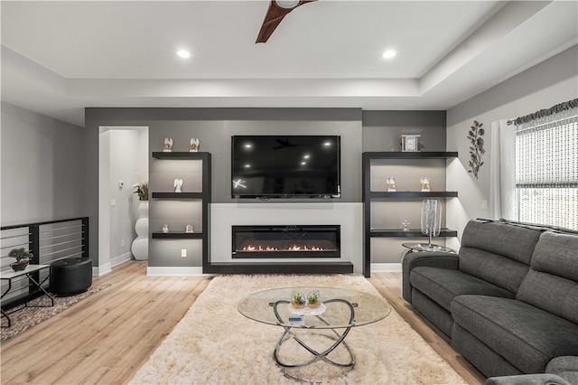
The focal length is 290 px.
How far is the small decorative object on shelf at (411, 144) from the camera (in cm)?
445.7
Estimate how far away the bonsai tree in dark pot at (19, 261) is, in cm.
314.8
